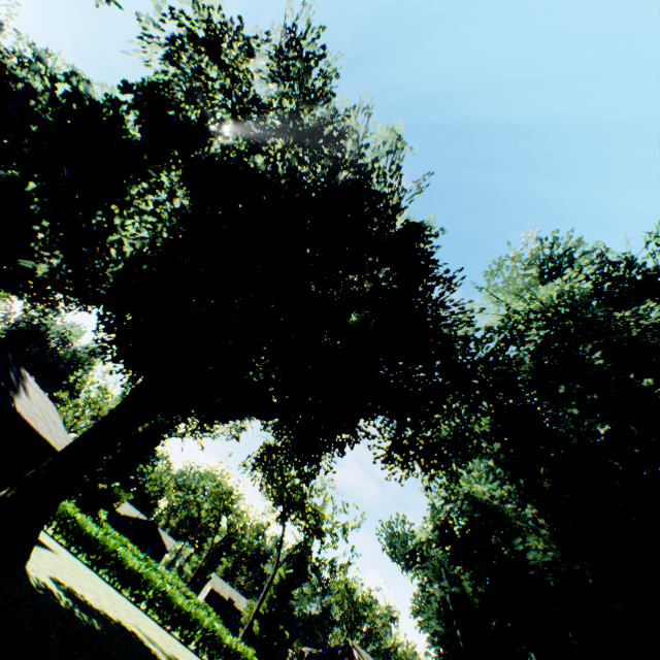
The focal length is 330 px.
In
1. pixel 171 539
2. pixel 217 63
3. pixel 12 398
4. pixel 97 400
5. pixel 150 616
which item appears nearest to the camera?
pixel 217 63

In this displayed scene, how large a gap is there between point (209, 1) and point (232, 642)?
38151mm

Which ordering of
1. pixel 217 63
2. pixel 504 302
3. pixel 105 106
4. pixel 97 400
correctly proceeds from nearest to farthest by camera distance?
pixel 105 106
pixel 217 63
pixel 504 302
pixel 97 400

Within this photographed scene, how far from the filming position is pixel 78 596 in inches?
565

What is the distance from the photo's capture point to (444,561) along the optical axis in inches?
1000

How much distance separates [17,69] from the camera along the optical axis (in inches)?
971

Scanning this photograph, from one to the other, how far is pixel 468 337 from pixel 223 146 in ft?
55.8

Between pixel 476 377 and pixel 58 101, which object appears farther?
pixel 476 377

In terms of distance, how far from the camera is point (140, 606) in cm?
2338

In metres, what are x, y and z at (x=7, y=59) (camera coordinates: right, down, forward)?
(-22.48, -18.88, 23.02)

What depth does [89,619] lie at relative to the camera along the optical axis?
12.6 m

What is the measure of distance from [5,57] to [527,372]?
40767 mm

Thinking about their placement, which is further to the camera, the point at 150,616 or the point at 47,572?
the point at 150,616

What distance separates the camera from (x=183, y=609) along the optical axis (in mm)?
23734

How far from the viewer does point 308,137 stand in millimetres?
17703

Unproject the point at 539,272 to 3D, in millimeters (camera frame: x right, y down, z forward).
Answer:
(15024, -4097, 23625)

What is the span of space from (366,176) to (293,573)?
54.0 metres

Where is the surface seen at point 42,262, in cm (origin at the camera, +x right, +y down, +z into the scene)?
(-1131, -266, 1300)

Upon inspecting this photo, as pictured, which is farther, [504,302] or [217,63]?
[504,302]

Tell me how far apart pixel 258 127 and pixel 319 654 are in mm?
46246

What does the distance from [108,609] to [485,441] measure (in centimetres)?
2317

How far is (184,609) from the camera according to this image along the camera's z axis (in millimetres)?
23703

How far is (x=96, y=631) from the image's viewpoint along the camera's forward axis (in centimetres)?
1193
